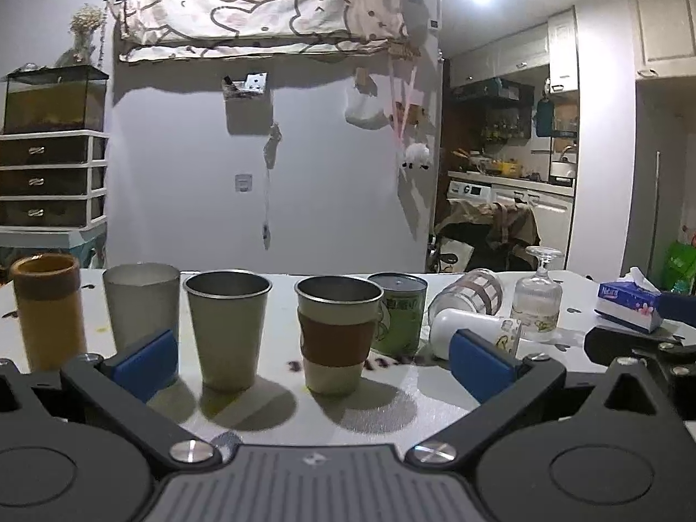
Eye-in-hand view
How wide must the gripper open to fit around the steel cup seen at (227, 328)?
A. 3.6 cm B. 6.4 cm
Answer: B
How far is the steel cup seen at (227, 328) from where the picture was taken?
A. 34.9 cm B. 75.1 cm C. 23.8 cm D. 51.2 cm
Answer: A
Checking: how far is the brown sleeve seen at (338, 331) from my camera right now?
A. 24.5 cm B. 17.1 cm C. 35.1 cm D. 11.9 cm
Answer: C
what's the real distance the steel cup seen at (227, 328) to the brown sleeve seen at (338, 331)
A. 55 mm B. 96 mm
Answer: B
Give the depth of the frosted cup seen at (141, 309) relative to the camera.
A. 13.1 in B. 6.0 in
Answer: A
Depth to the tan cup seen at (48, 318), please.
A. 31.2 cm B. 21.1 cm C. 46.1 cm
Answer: A
